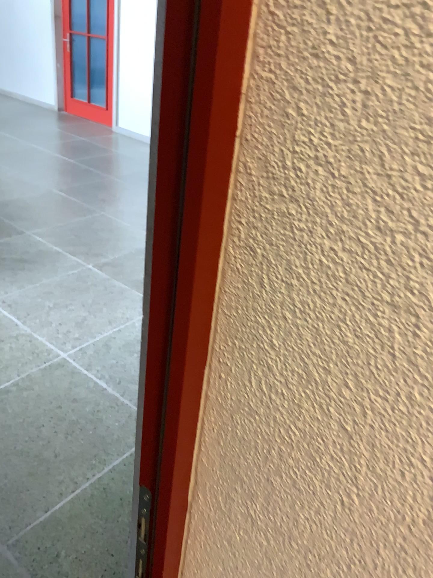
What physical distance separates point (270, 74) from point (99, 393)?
2070 millimetres

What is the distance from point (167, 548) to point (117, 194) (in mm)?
4189

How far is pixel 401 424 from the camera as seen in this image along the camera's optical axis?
31 centimetres

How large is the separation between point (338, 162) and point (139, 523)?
0.53 meters

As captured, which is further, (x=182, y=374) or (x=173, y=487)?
(x=173, y=487)

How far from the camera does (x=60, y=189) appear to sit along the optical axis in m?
4.42

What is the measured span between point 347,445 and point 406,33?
0.26m

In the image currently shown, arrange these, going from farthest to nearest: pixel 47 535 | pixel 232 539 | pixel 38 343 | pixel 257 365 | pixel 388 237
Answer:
pixel 38 343
pixel 47 535
pixel 232 539
pixel 257 365
pixel 388 237

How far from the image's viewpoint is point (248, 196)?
335 mm

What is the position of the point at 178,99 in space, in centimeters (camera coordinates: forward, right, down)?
(32, -3, -12)

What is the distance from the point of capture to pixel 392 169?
0.86ft

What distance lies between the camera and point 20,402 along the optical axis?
2088 millimetres

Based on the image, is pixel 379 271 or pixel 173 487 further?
pixel 173 487

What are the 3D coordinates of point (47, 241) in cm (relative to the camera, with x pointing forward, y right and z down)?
(348, -121, -30)

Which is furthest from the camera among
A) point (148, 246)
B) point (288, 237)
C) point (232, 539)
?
point (232, 539)

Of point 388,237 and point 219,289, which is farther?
point 219,289

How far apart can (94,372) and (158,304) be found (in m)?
2.00

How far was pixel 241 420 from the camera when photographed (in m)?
0.41

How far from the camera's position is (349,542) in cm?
37

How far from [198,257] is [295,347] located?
0.31 ft

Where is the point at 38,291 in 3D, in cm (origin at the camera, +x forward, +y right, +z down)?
(289, -106, 5)

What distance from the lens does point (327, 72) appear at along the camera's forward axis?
273 mm

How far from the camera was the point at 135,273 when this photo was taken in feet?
10.7
